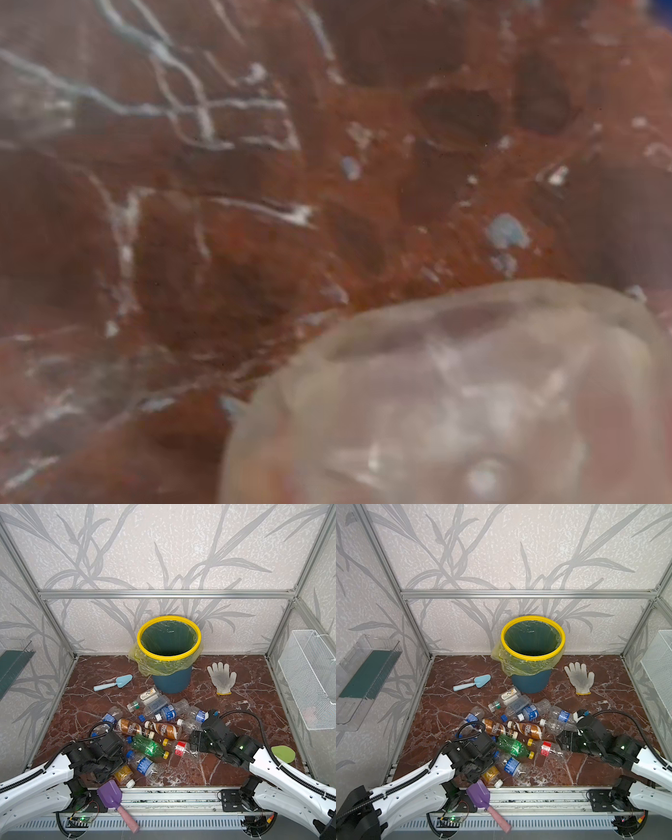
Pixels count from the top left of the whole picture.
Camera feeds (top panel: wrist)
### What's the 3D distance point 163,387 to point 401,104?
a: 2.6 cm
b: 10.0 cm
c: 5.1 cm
c

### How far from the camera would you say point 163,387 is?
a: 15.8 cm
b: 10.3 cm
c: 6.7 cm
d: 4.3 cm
b

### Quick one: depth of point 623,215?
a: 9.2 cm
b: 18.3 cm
a

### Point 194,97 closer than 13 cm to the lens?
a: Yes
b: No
a

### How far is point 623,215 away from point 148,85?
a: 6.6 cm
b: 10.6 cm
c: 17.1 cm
a

